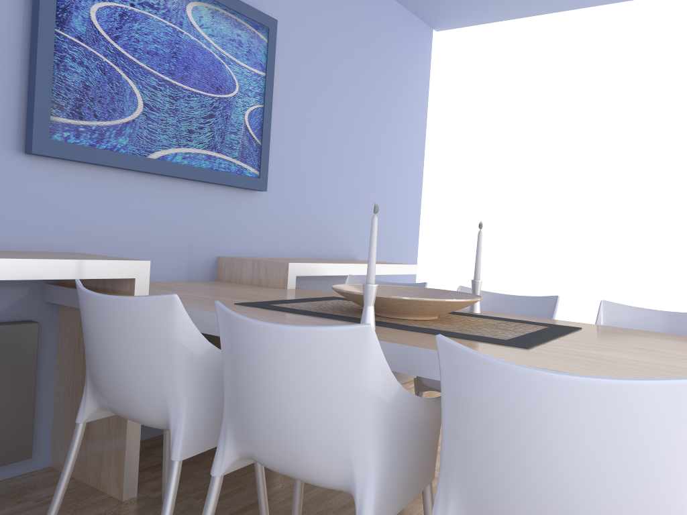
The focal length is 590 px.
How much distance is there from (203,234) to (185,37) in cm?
90

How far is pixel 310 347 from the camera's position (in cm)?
119

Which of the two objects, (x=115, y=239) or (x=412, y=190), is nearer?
(x=115, y=239)

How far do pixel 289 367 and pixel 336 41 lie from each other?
2925mm

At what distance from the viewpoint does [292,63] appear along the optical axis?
3.36m

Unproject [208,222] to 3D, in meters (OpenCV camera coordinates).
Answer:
(-0.66, -0.17, 2.92)

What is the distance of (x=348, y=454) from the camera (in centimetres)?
122

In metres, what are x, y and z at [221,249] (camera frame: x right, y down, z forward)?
(-0.62, -0.04, 3.01)

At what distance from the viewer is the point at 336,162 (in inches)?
149

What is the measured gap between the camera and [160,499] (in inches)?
82.6

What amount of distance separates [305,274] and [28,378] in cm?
123

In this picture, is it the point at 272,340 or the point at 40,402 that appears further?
the point at 40,402

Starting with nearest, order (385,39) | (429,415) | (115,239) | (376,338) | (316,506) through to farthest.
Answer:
(376,338), (429,415), (316,506), (115,239), (385,39)

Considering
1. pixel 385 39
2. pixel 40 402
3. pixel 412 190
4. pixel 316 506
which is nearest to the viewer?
pixel 316 506

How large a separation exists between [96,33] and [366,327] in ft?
5.93

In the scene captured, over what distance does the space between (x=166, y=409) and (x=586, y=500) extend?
104 centimetres

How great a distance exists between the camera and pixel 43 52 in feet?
6.97

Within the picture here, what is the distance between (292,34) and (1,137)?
1.76 metres

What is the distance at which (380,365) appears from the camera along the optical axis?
1.20 meters

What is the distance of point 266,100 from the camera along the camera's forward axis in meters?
3.10

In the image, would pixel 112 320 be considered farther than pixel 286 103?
No

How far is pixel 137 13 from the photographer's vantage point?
244cm

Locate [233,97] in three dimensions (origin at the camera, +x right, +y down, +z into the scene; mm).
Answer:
(-539, -782, 2906)
